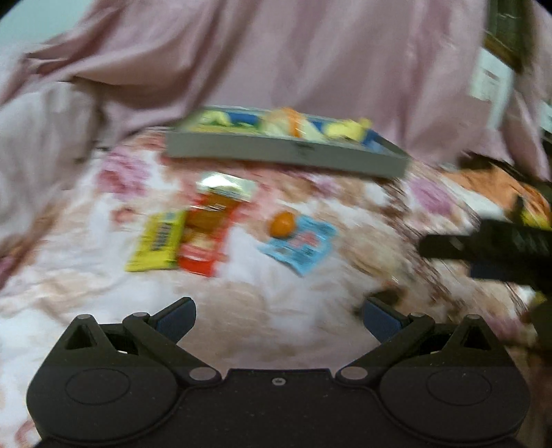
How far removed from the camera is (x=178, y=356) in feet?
0.21

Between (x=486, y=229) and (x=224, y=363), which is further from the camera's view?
(x=224, y=363)

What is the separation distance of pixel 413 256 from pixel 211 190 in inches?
11.62

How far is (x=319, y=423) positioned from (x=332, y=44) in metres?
0.68

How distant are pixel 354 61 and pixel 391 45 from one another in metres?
0.13

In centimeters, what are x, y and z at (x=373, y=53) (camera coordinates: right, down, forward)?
(24.4, -47.5, 50.7)

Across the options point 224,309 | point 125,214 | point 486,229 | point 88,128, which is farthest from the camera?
point 88,128

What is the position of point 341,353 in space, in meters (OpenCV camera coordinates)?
(0.053, 0.099, 0.198)

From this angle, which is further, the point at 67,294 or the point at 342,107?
the point at 342,107

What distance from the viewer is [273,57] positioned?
1.732ft

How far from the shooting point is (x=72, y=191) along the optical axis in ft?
1.02

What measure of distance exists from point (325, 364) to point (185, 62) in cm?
55.3

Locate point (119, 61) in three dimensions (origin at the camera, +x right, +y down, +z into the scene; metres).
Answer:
(-0.268, -0.297, 0.296)

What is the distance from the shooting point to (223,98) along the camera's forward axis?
1.858 ft

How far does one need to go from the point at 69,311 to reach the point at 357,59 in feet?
2.41

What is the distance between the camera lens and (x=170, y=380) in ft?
0.17

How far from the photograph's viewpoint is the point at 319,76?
1.773 feet

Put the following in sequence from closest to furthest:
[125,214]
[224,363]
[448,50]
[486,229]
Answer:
[486,229]
[224,363]
[125,214]
[448,50]

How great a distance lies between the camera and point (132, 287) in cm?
21.8

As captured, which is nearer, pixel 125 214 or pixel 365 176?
pixel 125 214

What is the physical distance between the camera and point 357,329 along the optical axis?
221mm

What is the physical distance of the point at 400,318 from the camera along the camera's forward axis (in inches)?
3.75

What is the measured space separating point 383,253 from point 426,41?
699 mm
